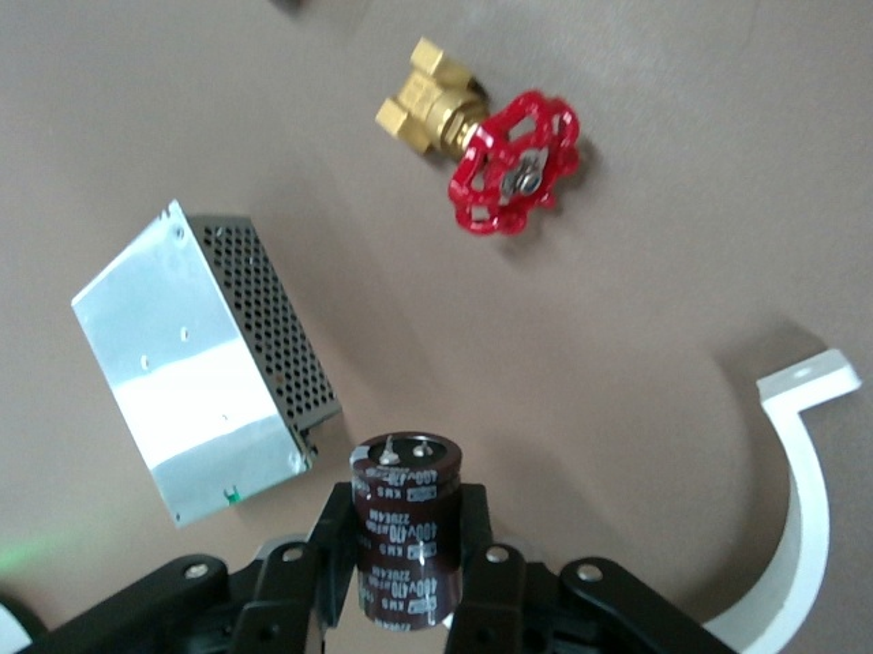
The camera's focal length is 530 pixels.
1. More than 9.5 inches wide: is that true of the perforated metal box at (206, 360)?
No.
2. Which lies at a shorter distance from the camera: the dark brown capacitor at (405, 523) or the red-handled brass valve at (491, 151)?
Looks like the dark brown capacitor.
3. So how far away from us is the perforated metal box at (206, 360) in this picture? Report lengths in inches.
It's roughly 9.3 inches from the lens.
